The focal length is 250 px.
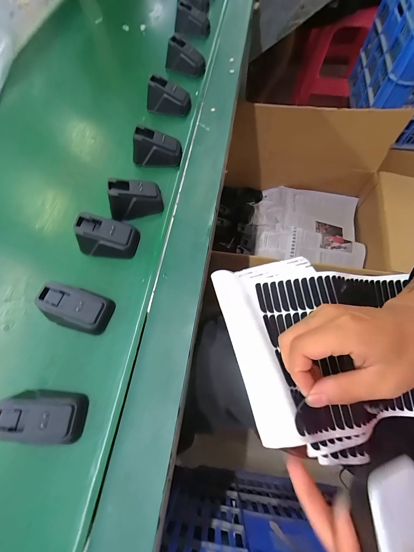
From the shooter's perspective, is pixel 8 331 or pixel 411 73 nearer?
pixel 8 331

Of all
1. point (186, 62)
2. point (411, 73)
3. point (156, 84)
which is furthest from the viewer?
point (411, 73)

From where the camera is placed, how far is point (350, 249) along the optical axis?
2.514ft

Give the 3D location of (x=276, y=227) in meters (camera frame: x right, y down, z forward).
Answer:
(0.227, -0.157, 0.798)

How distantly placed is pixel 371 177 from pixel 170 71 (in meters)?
0.658

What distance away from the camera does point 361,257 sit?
75.9 centimetres

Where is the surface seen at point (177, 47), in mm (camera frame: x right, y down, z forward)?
(-53, -405, 437)

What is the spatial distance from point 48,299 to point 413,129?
100.7 centimetres

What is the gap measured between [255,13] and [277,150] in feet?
1.172

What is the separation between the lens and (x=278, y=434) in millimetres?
205

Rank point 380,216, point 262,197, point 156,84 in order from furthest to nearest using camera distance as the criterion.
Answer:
point 262,197 → point 380,216 → point 156,84

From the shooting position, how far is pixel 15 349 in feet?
0.870

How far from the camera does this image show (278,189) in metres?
0.878

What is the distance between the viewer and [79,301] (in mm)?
253

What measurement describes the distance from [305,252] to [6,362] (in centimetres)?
75.9

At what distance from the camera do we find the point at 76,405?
8.85 inches

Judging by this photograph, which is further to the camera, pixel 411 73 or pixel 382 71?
pixel 382 71

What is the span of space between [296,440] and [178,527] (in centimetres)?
30.1

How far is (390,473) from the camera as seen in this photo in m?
0.147

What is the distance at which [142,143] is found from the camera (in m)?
0.341

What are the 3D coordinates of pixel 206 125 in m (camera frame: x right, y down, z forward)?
(-0.001, -0.240, 0.392)

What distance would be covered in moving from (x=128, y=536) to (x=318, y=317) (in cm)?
25.5

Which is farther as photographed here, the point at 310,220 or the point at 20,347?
the point at 310,220
